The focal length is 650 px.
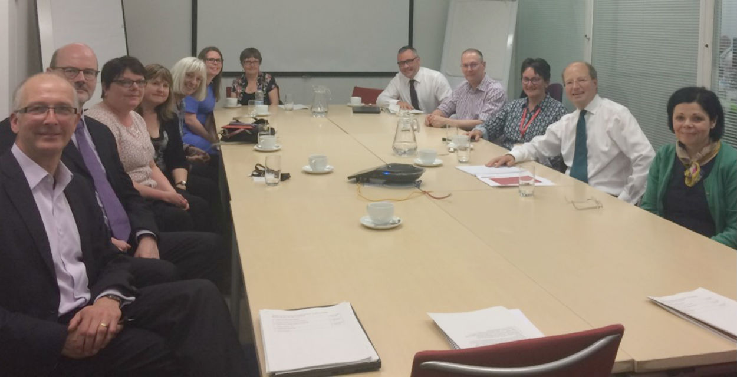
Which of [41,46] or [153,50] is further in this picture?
[153,50]

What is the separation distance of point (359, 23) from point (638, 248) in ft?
18.1

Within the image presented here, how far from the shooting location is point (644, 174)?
3.04 m

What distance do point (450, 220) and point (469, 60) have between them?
2.81m

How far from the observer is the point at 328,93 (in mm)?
5504

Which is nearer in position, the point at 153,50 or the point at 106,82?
the point at 106,82

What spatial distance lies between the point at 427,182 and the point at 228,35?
4.51m

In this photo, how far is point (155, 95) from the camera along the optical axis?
3.40 meters

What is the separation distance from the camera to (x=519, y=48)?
6785 millimetres

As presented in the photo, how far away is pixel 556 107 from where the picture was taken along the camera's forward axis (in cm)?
395

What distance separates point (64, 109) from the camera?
1848mm

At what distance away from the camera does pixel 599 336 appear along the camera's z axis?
3.62 ft

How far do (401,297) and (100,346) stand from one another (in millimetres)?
805

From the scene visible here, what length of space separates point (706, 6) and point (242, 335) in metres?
3.33

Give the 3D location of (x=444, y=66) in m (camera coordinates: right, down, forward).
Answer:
(0.84, -1.35, 7.16)

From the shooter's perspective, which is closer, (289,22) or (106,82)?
(106,82)

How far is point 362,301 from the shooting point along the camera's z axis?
5.03ft

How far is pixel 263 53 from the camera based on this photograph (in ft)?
22.3

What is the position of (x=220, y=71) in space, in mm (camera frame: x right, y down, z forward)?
(-1235, -975, 5391)

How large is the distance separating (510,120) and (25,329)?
3242 mm

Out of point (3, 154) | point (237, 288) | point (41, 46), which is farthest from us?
point (41, 46)

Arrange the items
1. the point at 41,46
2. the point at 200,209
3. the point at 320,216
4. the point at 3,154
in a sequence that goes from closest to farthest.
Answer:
1. the point at 3,154
2. the point at 320,216
3. the point at 200,209
4. the point at 41,46

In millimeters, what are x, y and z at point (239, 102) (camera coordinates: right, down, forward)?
(-1167, -777, 5863)
